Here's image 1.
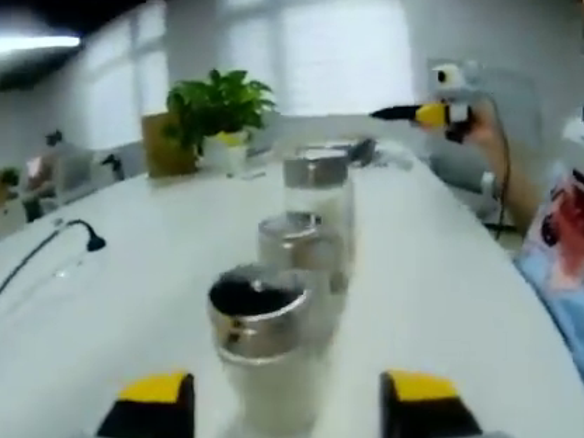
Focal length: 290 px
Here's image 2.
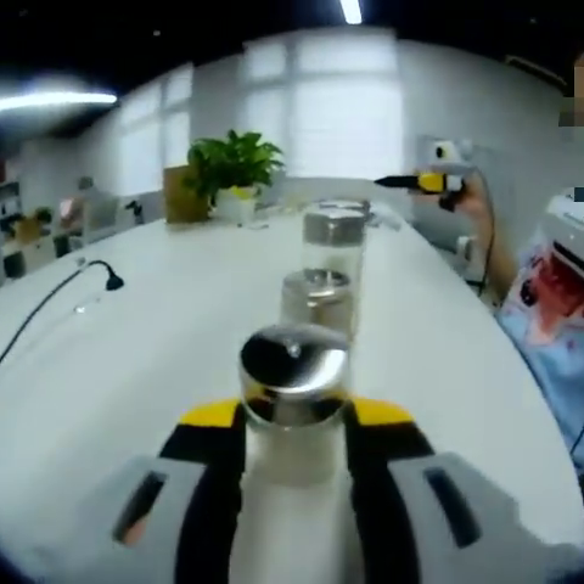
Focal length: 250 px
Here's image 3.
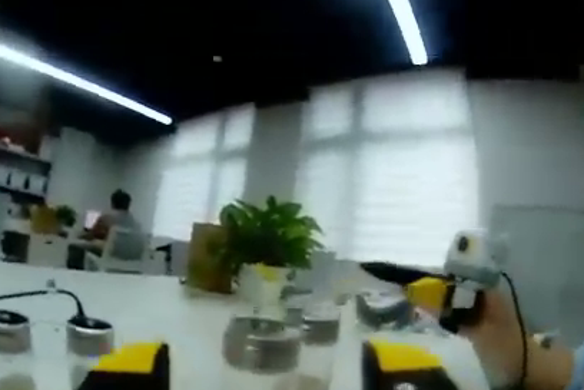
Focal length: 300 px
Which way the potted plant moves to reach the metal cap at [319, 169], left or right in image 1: right.
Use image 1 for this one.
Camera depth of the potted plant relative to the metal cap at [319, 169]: farther.
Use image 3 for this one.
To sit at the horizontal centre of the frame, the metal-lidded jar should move right.
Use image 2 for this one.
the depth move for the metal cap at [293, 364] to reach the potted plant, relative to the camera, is farther
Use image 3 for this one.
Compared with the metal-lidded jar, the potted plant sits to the right in the photo.
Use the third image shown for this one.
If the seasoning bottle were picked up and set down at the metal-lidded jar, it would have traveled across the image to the left.
